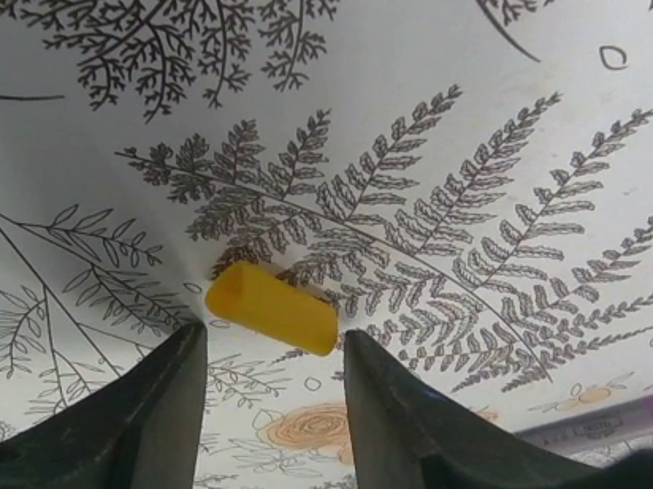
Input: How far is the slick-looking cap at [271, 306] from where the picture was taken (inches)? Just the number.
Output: 5
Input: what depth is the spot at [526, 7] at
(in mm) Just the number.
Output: 91
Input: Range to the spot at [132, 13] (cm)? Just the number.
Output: 8
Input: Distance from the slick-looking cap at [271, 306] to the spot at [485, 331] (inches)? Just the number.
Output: 3
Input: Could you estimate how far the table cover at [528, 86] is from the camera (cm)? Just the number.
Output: 10
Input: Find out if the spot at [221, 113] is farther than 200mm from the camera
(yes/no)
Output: No.
